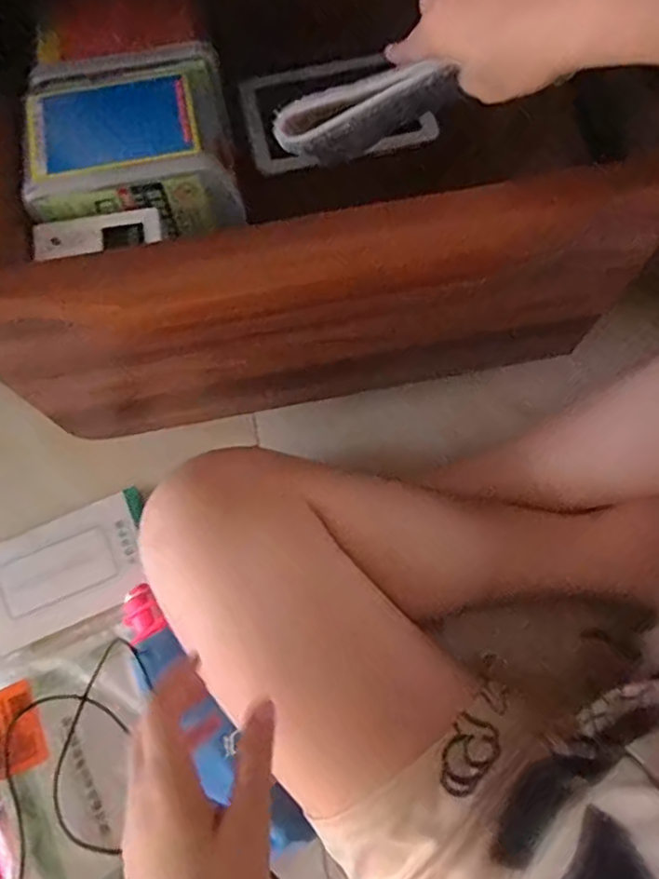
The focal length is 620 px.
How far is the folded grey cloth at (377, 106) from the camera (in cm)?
39.6
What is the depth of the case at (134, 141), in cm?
49.1
